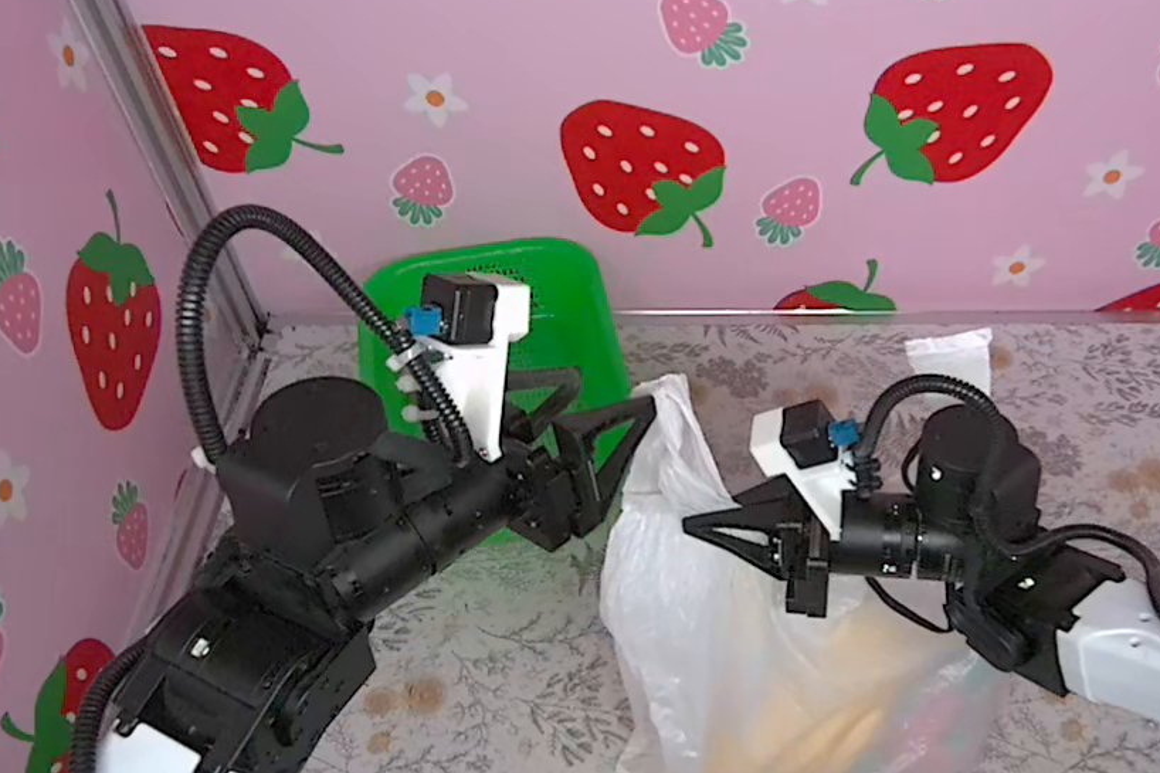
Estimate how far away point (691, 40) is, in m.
1.009
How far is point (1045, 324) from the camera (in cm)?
124.5
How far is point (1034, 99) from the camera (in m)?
1.065
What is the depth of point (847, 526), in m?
0.669
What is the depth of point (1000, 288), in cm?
124.7
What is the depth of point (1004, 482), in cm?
59.2
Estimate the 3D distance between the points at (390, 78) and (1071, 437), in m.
0.811
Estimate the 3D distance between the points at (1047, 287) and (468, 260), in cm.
68.9
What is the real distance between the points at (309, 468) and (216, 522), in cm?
72.5
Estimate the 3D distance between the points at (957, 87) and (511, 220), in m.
0.500
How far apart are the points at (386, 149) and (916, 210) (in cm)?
58.5
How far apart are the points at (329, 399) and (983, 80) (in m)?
0.806
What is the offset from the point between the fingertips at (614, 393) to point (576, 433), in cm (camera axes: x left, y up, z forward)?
1.3, -2.2, -8.7
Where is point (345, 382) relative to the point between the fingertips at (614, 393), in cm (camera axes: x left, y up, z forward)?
11.2, 0.2, -14.7
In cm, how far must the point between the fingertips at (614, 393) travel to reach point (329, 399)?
19.5
